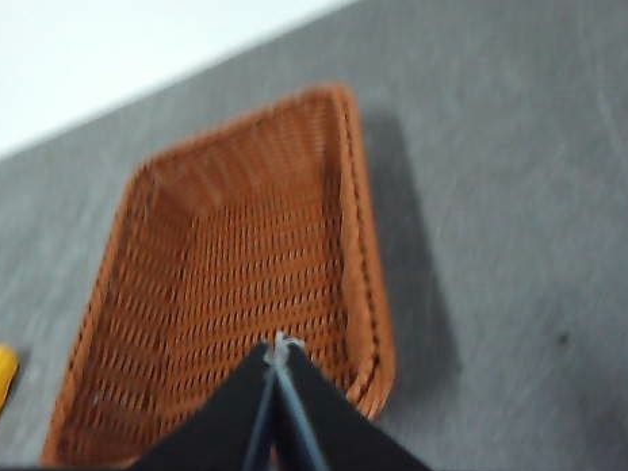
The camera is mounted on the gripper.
the surface at (372, 270) or the surface at (601, 130) farther away: The surface at (601, 130)
more distant: the surface at (347, 421) or the surface at (371, 192): The surface at (371, 192)
real distance the surface at (347, 421) to the surface at (601, 130): 36 cm
nearest pick (the surface at (274, 456), the surface at (25, 286)): The surface at (274, 456)
the surface at (186, 150) z distance from camera: 48 cm
straight-line distance the surface at (186, 150) to the surface at (25, 286): 21 cm
the surface at (274, 456) to the surface at (371, 192) straight line: 33 cm
